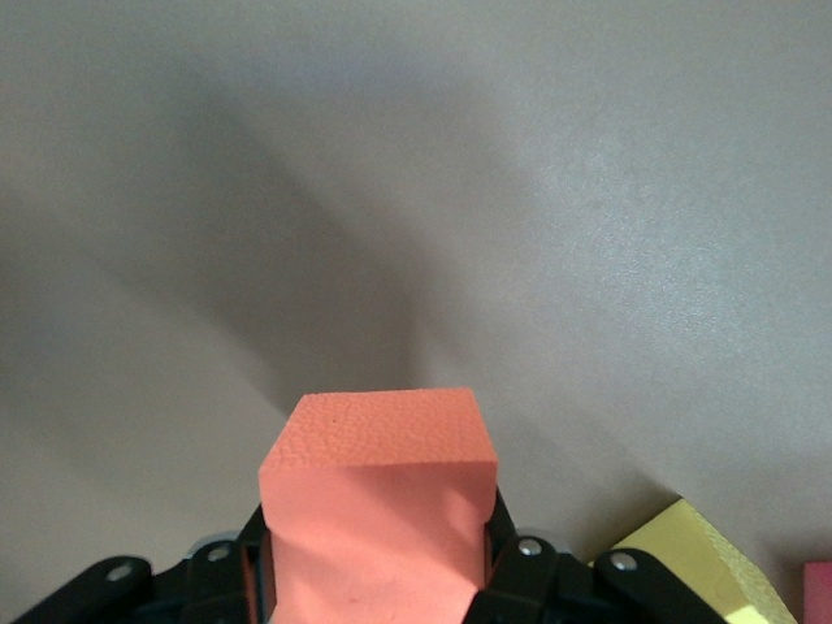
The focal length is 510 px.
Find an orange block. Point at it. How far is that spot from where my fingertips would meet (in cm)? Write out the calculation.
Where the fingertips would meet: at (386, 497), depth: about 16.4 cm
Orange block: at (380, 480), depth: about 12.7 cm
Forward = object depth - fingertip depth = 12.7 - 16.4 = -3.7 cm
Right of the fingertips: about 0.1 cm
Down from the fingertips: about -1.8 cm
Straight-line distance = sqrt(forward^2 + right^2 + down^2) = sqrt((-3.7)^2 + 0.1^2 + (-1.8)^2) = 4.1 cm
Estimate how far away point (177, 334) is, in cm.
23.9
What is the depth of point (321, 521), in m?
0.128
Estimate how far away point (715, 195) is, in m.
0.196
